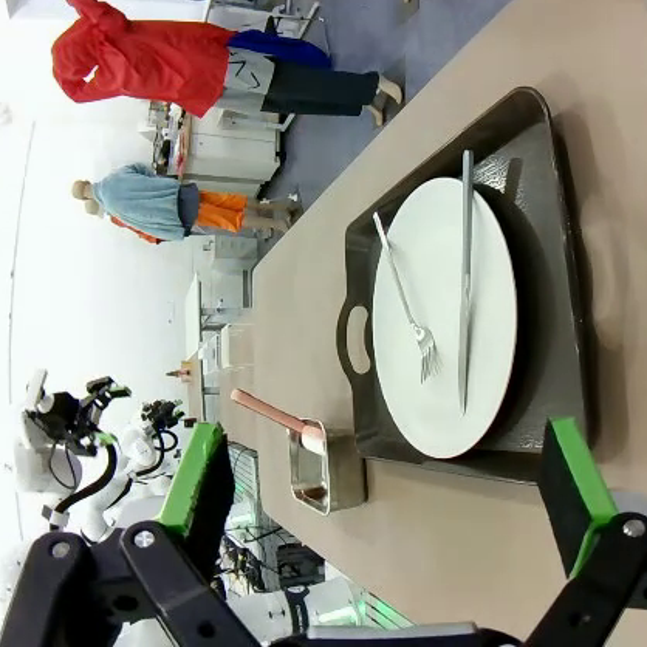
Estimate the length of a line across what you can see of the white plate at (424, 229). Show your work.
Physical span: about 25.5 cm
Edges: (444, 178), (444, 457)
Span in the image = 457 - 178 = 279 px
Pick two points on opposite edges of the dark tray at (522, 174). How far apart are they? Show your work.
Physical span: about 29.0 cm
Edges: (440, 150), (476, 476)
Span in the image = sqrt((476 - 440)^2 + (476 - 150)^2) = 328 px
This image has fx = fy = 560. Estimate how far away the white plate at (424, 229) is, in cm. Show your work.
Depth = focal length * physical span / span in the image = 560 * 25.5 / 279 = 51.2 cm
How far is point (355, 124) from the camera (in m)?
2.898
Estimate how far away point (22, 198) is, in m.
4.213
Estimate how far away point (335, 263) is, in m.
0.834
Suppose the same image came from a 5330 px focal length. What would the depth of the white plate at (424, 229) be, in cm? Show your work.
Depth = focal length * physical span / span in the image = 5330 * 25.5 / 279 = 487.2 cm
